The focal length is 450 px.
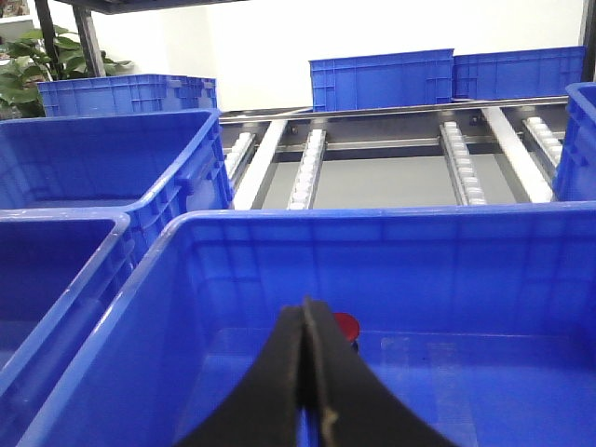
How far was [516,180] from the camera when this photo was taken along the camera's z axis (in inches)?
29.74

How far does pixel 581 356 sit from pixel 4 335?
0.63 metres

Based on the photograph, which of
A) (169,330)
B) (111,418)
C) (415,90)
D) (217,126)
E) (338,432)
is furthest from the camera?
(415,90)

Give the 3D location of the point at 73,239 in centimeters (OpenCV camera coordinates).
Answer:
(-24.7, 2.8, 49.8)

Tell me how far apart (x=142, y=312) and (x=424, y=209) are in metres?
0.27

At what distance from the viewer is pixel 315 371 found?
85 millimetres

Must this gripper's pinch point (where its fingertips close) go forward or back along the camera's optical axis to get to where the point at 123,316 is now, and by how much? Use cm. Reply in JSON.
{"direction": "forward", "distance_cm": 23.8}

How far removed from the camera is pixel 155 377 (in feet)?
1.31

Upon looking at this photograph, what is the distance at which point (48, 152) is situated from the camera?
0.83 metres

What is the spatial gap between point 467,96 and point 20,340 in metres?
1.47

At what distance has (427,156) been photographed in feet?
3.40

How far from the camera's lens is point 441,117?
1.02 m

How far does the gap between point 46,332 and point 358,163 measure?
2.573 feet

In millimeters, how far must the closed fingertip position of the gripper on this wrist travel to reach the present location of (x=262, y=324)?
422

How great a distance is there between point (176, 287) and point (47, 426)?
18.2 centimetres

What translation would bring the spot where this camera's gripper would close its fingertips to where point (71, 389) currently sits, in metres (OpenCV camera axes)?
(-0.149, 0.082, 0.180)

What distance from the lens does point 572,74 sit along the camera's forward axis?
152.6 centimetres

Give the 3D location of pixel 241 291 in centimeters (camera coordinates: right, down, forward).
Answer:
(-6.6, 8.7, 50.4)

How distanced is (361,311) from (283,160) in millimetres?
617

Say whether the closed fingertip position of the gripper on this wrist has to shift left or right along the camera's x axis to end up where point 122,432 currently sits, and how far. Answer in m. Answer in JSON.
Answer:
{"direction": "left", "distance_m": 0.135}

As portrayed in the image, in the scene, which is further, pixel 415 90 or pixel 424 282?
pixel 415 90

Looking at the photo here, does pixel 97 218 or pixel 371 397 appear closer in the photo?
pixel 371 397

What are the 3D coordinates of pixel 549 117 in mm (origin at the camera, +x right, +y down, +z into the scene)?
(528, -204, 978)

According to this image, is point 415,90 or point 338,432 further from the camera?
point 415,90

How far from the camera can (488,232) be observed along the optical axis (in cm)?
42.2

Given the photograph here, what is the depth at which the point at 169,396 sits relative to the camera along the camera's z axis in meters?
0.42

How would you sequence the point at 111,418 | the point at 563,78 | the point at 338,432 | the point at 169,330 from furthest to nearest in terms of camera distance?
1. the point at 563,78
2. the point at 169,330
3. the point at 111,418
4. the point at 338,432
